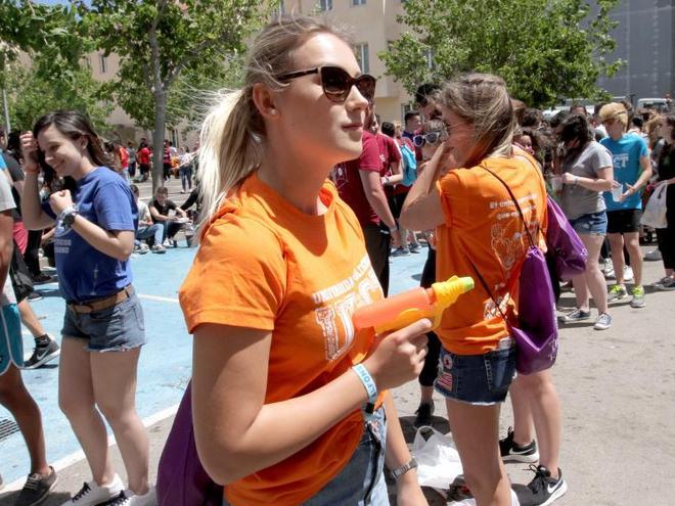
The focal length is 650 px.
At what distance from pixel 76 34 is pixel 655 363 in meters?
5.54

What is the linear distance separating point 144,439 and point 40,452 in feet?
2.30

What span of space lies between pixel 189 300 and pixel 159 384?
3897mm

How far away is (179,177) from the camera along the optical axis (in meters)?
32.9

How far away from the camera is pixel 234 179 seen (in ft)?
5.40

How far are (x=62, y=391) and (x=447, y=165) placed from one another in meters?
2.06

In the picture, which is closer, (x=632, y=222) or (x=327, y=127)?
(x=327, y=127)

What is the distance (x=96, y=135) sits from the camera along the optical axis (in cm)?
334

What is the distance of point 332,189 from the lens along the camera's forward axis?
1865mm

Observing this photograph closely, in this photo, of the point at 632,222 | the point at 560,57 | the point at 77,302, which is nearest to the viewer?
the point at 77,302

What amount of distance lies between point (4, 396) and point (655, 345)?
4.88 m

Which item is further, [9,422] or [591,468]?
[9,422]

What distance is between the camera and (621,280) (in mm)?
6932

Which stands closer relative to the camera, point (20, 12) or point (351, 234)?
point (351, 234)

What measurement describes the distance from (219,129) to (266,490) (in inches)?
34.7

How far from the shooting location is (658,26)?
30.0 metres

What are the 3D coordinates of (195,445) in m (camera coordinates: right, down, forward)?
(-0.31, 0.42, 1.44)

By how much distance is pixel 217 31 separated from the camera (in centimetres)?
1542

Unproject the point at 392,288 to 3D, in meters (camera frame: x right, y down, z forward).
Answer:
(0.64, 0.42, 7.64)

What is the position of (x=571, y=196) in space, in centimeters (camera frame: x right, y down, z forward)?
(218, -52, 599)

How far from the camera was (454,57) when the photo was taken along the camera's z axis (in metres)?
19.1

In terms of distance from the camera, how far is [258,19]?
17353mm

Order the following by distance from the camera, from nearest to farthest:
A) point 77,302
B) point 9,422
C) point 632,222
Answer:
point 77,302
point 9,422
point 632,222
